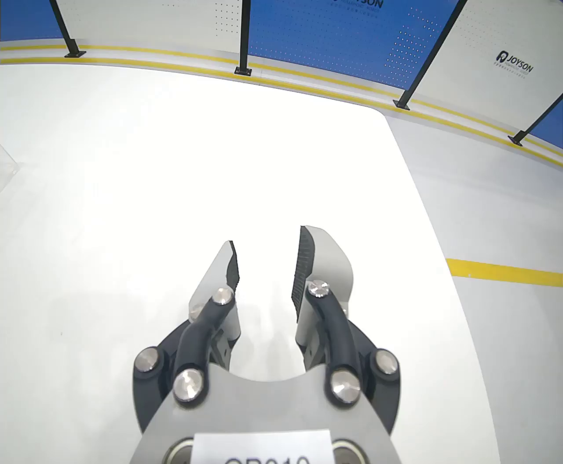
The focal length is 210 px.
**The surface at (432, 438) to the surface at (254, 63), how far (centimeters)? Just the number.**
218.8

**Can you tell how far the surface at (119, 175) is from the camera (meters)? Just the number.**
0.254

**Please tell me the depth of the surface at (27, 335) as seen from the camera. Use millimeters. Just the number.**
159

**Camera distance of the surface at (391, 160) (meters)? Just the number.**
0.333

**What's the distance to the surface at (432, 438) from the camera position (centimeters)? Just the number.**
14.8

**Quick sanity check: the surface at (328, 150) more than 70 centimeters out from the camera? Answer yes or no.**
No

